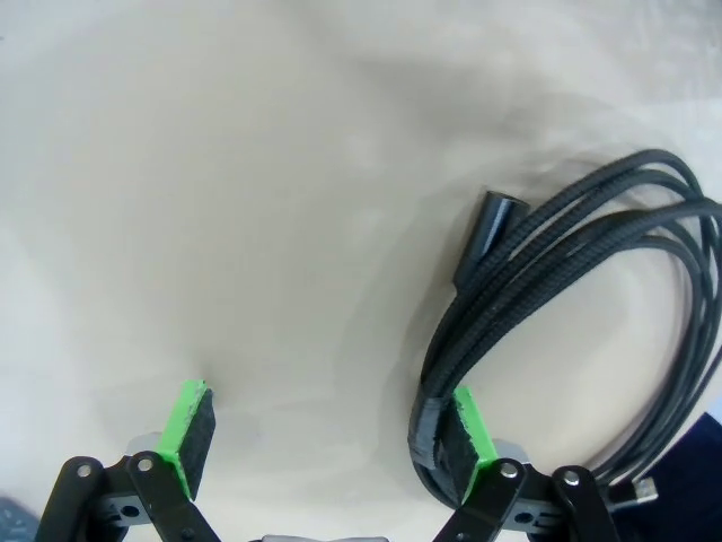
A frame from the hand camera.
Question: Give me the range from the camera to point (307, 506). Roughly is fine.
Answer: 17 cm or so.

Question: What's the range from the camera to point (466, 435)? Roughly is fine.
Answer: That's 11 cm.

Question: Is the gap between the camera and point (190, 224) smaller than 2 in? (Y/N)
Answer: N

